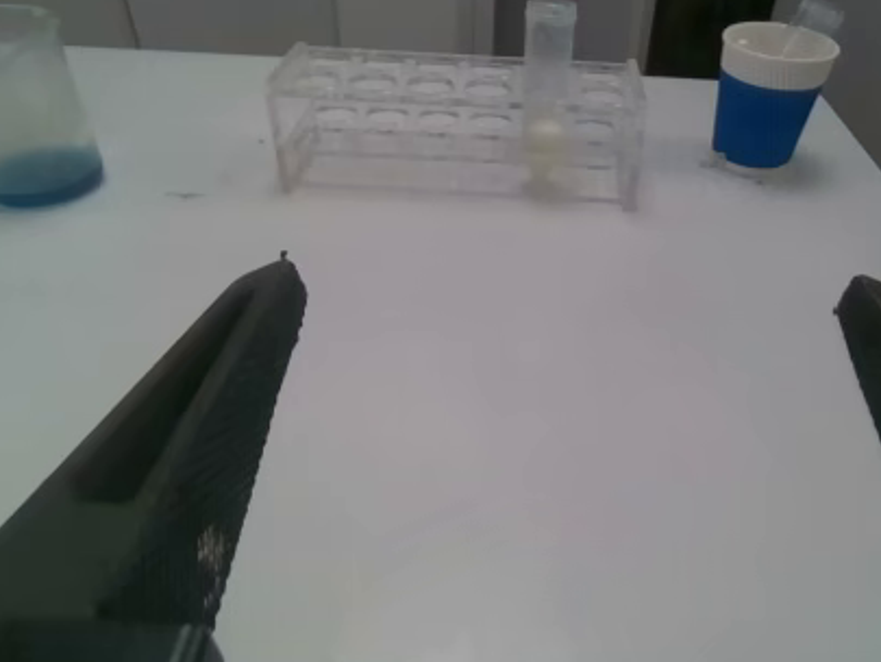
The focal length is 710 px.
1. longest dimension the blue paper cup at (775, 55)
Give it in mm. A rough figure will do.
101 mm.
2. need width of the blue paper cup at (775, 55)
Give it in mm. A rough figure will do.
64 mm.
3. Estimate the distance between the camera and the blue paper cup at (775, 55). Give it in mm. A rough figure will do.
500 mm.
